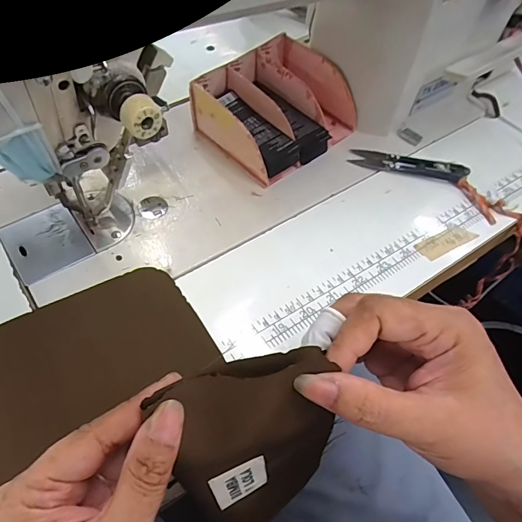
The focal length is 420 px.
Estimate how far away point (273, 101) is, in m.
0.356
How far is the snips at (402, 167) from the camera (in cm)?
37.7
